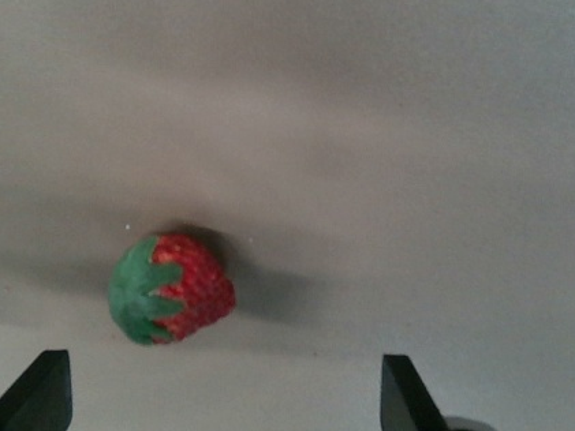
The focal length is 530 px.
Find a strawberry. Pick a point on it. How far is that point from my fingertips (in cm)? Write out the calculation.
Where the fingertips would meet: at (230, 363), depth ≈ 16.4 cm
Strawberry: at (170, 291), depth ≈ 14.3 cm
Forward = object depth - fingertip depth = 14.3 - 16.4 = -2.1 cm
Right of the fingertips ≈ -1.5 cm
Down from the fingertips ≈ -2.7 cm
Total distance = √(forward² + right² + down²) = √((-2.1)² + (-1.5)² + (-2.7)²) = 3.7 cm
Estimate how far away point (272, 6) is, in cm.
12.9
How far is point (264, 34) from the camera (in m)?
0.132
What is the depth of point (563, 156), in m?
0.151
